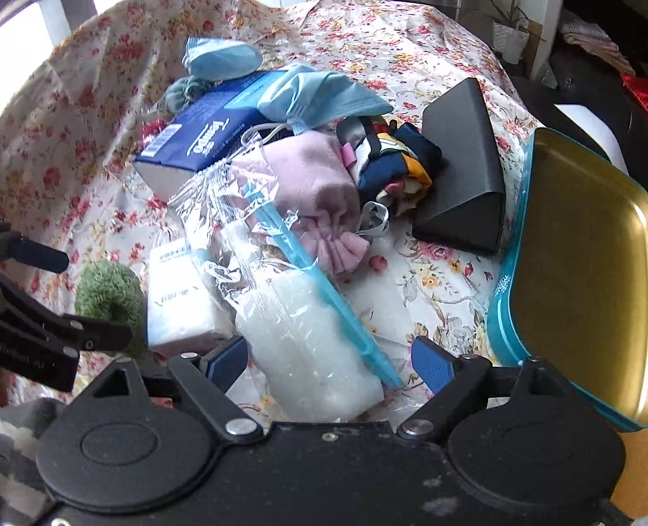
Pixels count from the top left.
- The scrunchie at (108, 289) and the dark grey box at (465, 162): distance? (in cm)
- The distance is about 23.8 cm.
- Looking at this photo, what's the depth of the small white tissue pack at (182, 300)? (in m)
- That's 0.160 m.
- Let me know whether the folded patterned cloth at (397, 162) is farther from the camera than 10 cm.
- Yes
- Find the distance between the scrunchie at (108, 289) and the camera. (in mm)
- Somewhere near 144 mm.
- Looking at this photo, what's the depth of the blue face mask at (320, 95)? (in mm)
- Estimated at 192 mm.
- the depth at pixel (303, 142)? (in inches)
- The camera is 7.3 in from pixel (303, 142).
